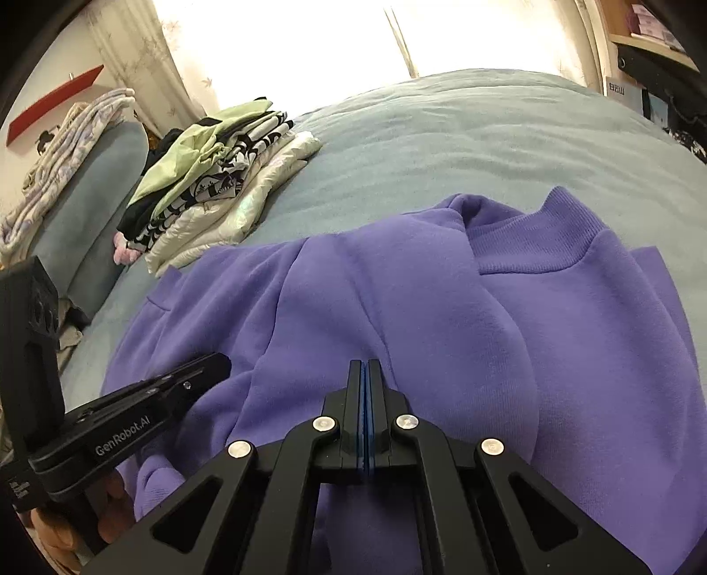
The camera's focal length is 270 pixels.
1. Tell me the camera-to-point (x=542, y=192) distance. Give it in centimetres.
24.9cm.
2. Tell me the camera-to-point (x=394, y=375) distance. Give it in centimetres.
11.4cm.
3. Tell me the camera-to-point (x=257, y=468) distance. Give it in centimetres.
6.2cm.
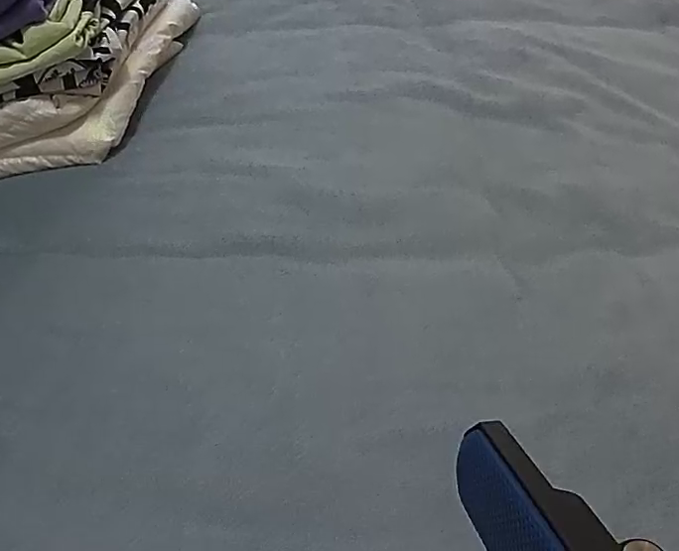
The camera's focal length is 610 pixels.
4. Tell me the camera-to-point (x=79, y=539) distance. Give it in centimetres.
20.4cm.
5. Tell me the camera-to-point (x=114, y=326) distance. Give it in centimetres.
26.6cm.
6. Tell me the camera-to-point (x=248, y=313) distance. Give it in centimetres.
27.0cm.
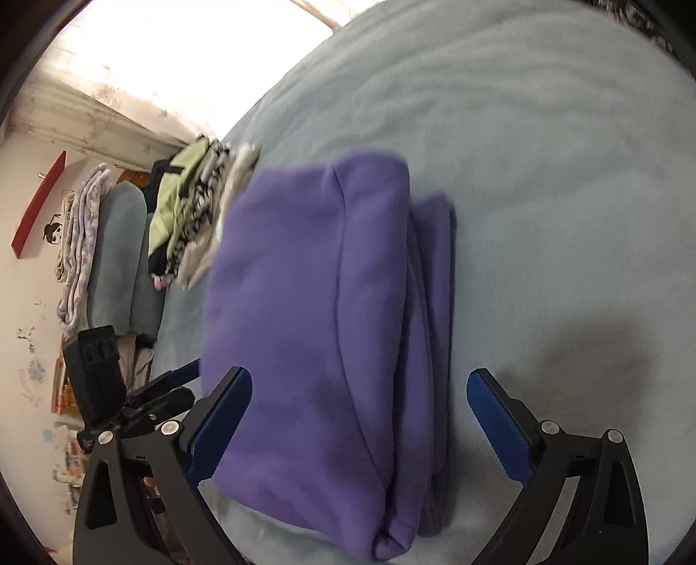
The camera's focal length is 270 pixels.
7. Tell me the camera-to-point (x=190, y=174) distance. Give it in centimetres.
52.9cm.
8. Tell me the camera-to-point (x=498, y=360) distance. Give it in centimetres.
17.4cm.
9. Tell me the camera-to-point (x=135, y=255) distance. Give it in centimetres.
91.8cm.
